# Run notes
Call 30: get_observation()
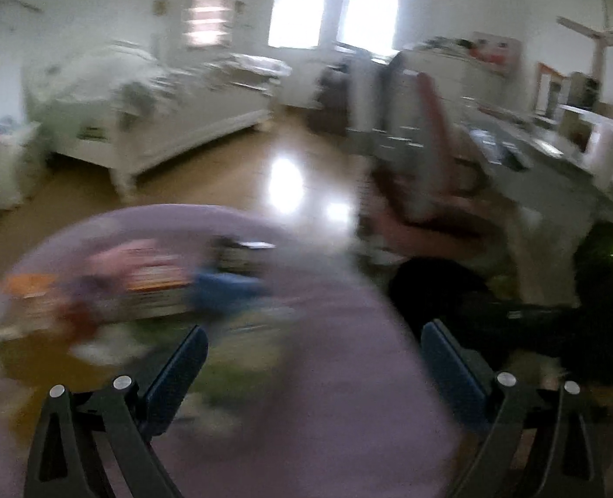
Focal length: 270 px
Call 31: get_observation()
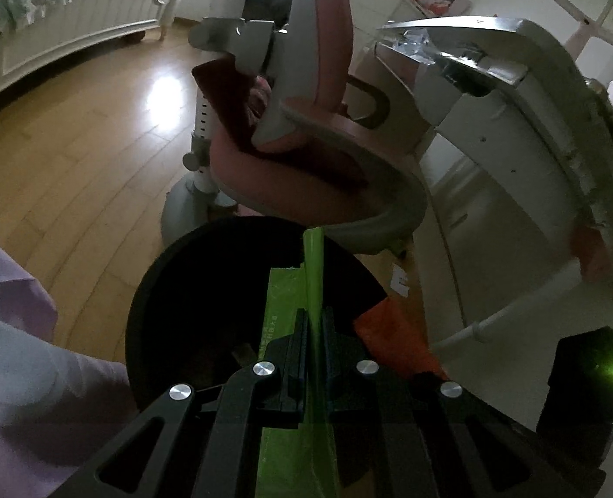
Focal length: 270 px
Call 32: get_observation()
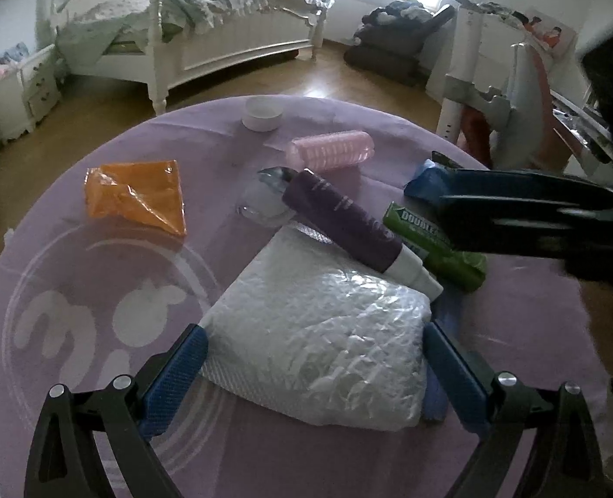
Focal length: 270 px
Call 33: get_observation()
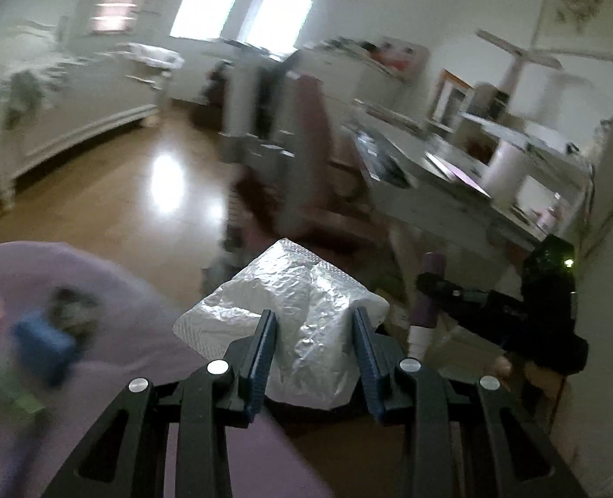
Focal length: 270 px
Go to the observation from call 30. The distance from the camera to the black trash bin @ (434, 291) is 49 centimetres.
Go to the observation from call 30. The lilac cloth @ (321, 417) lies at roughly 17 centimetres from the camera.
